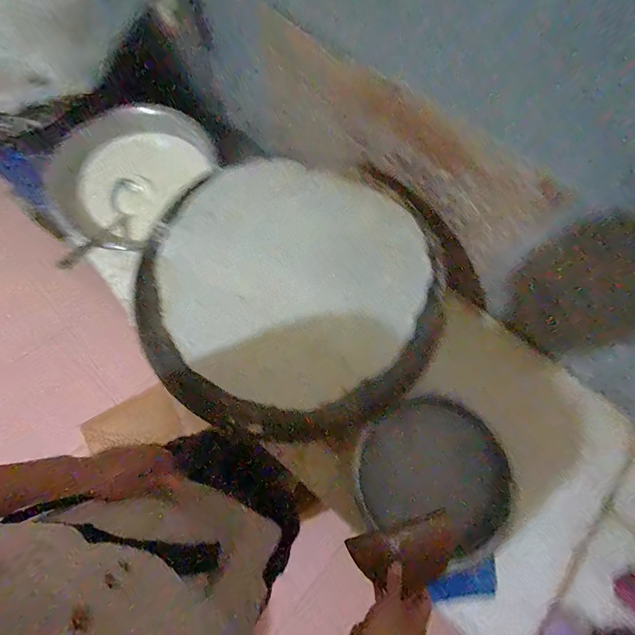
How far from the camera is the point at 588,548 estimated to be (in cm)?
69.4

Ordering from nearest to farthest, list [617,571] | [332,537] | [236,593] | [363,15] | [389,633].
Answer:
[389,633], [363,15], [236,593], [617,571], [332,537]

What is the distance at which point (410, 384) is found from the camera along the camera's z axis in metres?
0.558

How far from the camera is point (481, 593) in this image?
2.047 ft

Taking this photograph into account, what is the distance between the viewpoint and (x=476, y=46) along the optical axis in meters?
0.522

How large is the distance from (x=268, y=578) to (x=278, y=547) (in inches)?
1.92

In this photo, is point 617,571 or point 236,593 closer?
point 236,593

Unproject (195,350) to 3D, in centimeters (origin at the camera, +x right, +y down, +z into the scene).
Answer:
(-19.6, 5.6, 53.0)

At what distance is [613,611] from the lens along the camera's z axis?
599 mm

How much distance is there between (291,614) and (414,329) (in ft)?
2.549

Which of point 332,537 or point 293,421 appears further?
point 332,537

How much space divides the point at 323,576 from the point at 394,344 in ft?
2.250

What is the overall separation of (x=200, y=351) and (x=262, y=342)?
0.098 m

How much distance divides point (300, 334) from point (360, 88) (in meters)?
0.403

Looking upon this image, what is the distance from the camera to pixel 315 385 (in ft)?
1.793

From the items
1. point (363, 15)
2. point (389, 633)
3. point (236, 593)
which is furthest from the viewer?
point (236, 593)

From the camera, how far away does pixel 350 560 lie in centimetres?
83.0

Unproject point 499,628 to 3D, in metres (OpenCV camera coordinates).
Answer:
(0.385, 0.665, 0.682)

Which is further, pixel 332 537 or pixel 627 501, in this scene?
pixel 332 537

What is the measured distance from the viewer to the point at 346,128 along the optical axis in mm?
596

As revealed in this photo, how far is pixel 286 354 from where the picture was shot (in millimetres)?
547

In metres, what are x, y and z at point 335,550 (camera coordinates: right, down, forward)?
(0.046, 0.625, 0.862)

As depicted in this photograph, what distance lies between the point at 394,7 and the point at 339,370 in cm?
51.2
